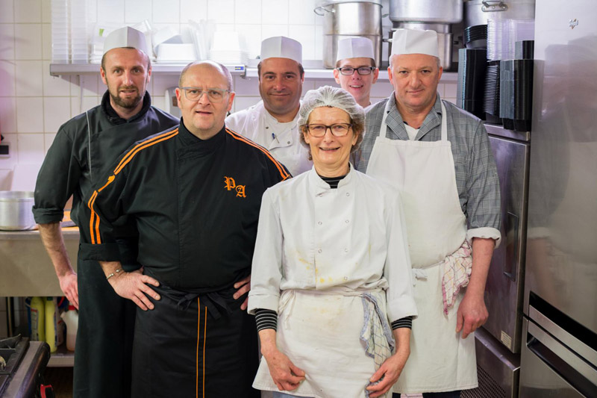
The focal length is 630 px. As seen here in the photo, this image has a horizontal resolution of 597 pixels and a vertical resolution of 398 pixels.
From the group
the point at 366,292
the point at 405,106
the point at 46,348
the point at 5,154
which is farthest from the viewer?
the point at 5,154

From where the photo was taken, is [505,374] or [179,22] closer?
[505,374]

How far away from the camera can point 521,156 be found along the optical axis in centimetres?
205

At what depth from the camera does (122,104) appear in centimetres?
223

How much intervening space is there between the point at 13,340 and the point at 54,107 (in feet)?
5.84

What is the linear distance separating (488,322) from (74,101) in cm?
274

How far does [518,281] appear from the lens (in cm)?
209

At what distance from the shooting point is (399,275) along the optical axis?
5.53ft

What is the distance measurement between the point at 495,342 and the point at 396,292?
2.83 feet

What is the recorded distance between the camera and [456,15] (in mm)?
3428

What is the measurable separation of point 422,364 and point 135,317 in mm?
963

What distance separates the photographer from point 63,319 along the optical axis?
11.0 feet

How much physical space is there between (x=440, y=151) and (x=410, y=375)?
699 mm

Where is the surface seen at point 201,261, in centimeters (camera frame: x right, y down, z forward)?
(-28, 18, 181)

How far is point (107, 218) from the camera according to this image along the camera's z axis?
190 cm

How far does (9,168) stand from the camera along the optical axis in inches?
149

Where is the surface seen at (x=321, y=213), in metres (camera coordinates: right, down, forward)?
(0.06, 0.04, 1.71)

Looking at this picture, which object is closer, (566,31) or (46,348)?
(566,31)

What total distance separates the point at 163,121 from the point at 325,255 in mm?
955

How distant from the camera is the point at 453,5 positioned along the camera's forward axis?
11.2ft

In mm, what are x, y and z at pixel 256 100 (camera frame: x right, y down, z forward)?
(-264, -616, 3939)

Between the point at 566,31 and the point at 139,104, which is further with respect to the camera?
the point at 139,104

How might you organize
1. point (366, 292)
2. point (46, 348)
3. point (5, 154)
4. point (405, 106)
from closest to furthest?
1. point (366, 292)
2. point (405, 106)
3. point (46, 348)
4. point (5, 154)
